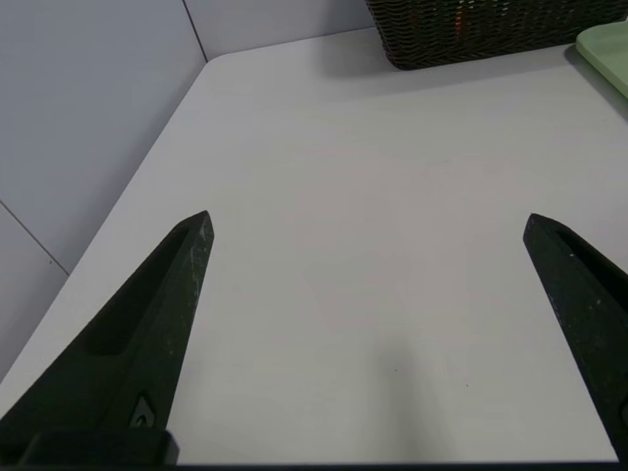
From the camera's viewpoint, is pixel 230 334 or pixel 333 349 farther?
pixel 230 334

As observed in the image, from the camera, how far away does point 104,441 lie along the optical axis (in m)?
0.060

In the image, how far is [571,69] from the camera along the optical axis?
0.381 metres

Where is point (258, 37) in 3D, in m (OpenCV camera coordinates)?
(-0.077, -0.277, 0.596)

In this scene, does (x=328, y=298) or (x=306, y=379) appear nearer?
(x=306, y=379)

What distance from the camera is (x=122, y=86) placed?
42.7cm

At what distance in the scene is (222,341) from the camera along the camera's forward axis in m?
0.243

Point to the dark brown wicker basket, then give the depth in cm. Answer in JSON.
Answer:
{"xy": [494, 25], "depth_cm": 40.6}

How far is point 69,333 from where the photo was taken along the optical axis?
276 millimetres

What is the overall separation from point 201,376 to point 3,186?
0.194 metres

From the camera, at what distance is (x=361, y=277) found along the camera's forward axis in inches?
10.00

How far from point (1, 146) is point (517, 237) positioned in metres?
0.342

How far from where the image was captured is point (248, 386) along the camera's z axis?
0.218 metres

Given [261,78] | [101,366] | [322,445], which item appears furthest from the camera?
[261,78]

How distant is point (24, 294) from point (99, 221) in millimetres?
96

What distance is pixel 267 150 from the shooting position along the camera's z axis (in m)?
0.389

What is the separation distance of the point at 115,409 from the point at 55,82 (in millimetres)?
359

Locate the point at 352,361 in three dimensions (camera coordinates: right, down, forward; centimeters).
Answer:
(2.0, 6.4, 21.4)
